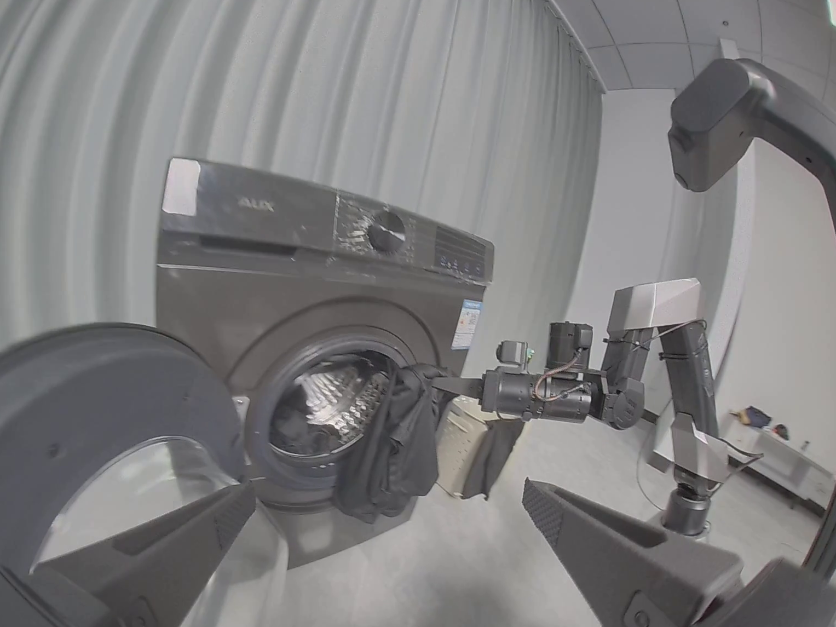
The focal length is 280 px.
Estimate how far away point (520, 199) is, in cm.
140.9
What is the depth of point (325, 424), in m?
0.75
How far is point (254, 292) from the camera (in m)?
0.34
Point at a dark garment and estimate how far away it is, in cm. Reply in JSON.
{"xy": [392, 467], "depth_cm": 40.6}
